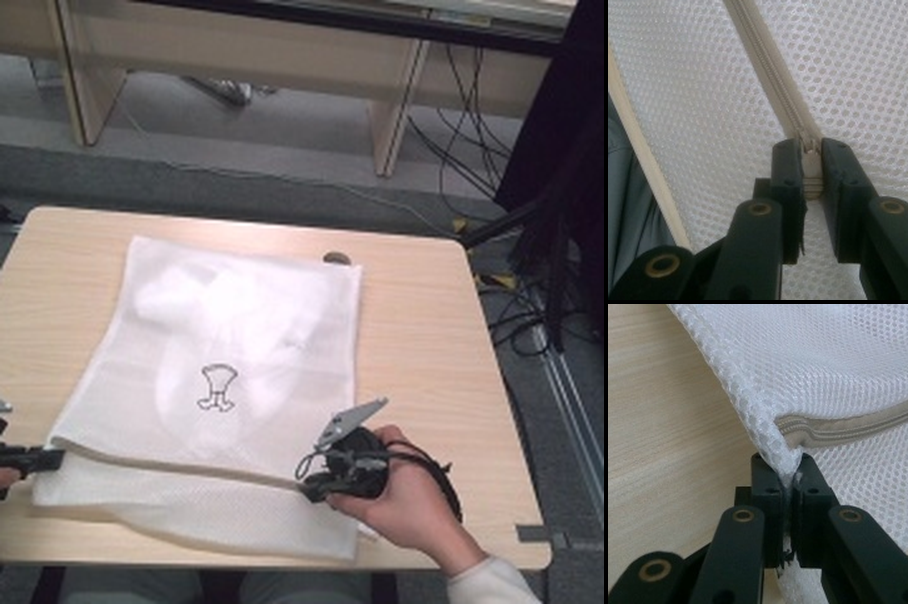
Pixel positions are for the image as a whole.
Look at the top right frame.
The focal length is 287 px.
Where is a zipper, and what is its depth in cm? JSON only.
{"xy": [767, 65], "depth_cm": 13.1}
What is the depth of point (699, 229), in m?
0.136
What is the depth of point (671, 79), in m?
0.153
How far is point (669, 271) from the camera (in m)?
0.056
